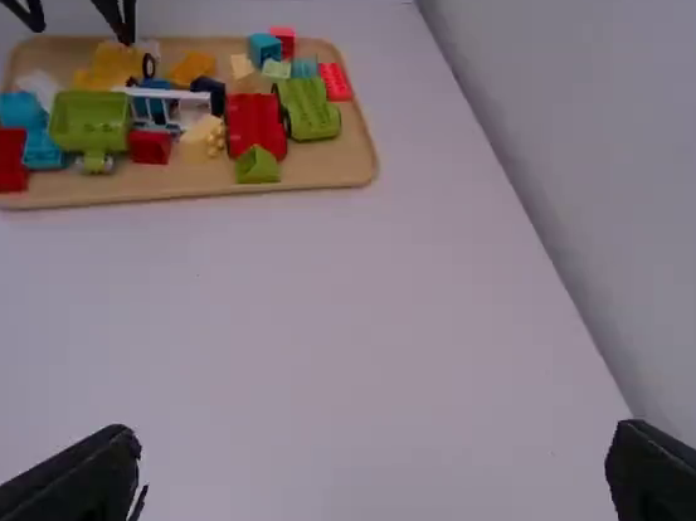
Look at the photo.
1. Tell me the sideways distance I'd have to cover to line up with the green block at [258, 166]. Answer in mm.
Should be 115 mm to the left.
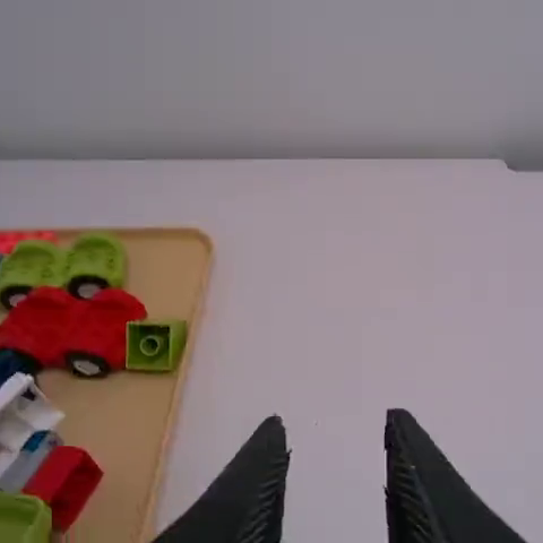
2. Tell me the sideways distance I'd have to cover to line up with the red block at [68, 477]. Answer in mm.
Should be 140 mm to the left.
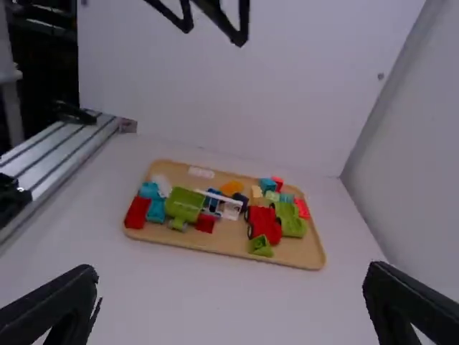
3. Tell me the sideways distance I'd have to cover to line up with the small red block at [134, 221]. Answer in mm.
Should be 168 mm to the left.
